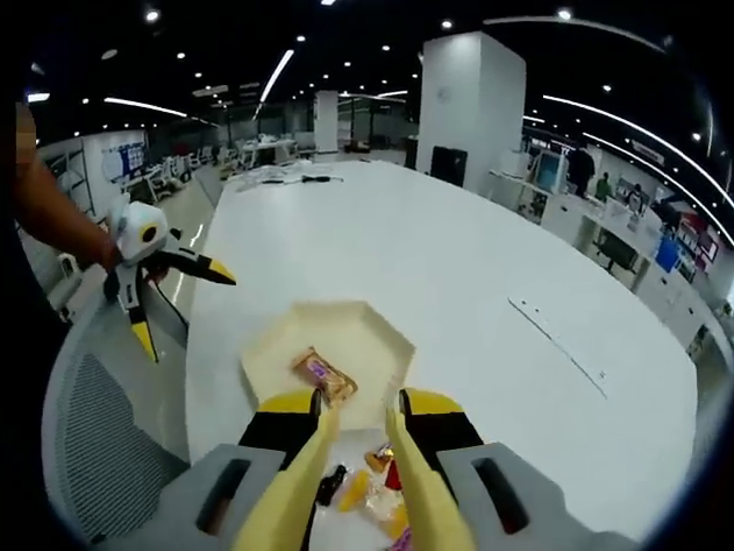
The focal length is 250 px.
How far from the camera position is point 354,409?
9.96 inches

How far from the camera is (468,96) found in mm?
2086

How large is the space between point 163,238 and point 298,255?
31.6 centimetres

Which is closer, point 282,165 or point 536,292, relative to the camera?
point 536,292

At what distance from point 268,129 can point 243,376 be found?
6502 millimetres

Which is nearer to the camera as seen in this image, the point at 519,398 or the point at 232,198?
the point at 519,398

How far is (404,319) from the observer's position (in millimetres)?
388

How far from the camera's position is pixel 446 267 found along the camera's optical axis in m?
0.527

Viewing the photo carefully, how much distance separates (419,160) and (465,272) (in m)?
3.108

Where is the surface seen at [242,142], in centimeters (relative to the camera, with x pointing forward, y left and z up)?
(490.9, 306.4, 333.0)

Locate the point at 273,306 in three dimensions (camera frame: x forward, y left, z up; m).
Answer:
(0.397, 0.159, -0.053)

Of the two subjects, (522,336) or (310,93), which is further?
(310,93)

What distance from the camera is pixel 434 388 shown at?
0.930 feet

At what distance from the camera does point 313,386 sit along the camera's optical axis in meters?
0.274

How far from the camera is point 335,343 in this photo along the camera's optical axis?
336mm

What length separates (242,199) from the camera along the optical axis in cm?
91.8

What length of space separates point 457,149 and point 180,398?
3075 millimetres

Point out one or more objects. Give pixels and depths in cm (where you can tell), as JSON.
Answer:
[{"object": "cream hexagonal tray", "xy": [343, 329], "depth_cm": 35.8}, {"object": "thin pale strip", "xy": [558, 334], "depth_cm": 35.5}, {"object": "white mesh chair", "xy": [99, 428]}, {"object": "pillar", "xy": [471, 101], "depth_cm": 208.6}, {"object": "table", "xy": [460, 253], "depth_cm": 58.9}]
